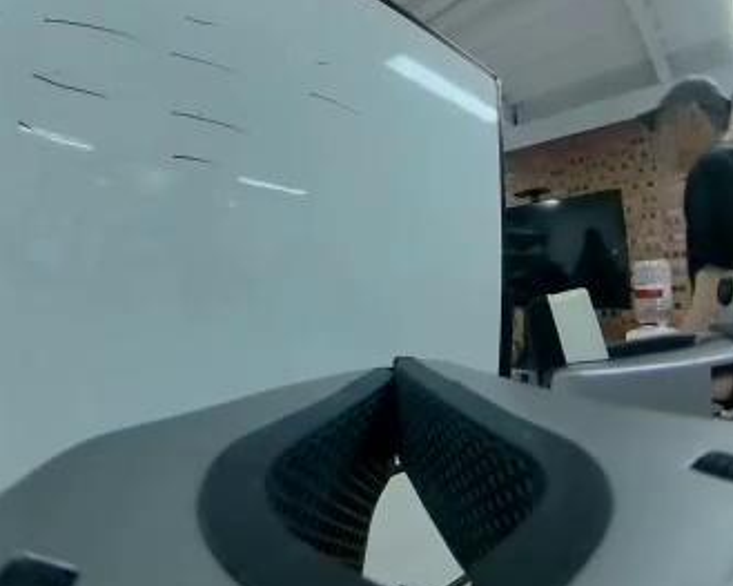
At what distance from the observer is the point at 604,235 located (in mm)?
1626

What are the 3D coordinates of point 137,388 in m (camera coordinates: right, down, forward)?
(-0.251, 0.116, 0.345)

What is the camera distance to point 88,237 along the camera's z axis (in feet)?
0.986

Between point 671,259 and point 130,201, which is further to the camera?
point 671,259

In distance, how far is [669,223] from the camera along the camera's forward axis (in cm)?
183.8

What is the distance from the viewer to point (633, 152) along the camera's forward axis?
1.958 m

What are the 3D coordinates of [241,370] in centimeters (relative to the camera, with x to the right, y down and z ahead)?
(-15.3, 10.0, 41.7)

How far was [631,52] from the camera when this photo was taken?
1543 mm

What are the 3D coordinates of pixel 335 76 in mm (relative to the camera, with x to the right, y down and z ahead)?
(-55, -335, 454)

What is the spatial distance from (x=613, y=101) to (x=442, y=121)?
256.3cm

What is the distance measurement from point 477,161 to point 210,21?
588 millimetres

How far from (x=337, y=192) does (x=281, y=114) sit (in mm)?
138

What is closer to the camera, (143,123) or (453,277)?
(143,123)

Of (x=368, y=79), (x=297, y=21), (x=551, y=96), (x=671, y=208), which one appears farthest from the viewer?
(x=551, y=96)

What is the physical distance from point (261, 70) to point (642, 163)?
276.8 cm

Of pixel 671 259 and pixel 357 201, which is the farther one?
pixel 671 259

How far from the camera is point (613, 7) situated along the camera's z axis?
121.3 centimetres

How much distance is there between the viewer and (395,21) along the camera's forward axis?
1.693 ft

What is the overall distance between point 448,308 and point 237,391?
0.394m

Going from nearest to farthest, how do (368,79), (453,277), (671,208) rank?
(368,79) → (453,277) → (671,208)

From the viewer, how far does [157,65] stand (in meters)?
0.308

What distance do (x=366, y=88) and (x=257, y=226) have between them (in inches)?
11.91

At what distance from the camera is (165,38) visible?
0.306m
